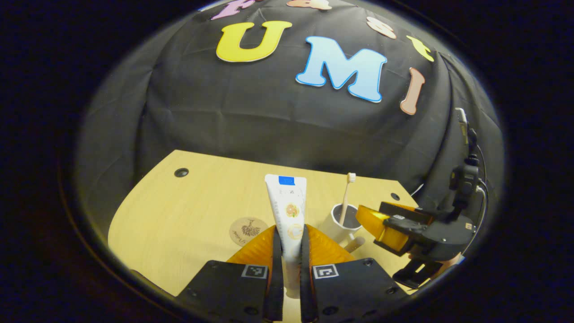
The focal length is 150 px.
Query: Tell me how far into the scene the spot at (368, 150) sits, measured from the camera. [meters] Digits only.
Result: 0.612
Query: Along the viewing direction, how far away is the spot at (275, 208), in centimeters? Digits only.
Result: 11.1
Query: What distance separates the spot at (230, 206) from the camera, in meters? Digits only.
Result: 0.369
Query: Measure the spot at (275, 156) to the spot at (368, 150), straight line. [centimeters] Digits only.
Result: 45.4
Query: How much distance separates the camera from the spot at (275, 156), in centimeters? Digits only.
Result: 66.7
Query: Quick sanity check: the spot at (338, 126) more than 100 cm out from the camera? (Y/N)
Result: N.
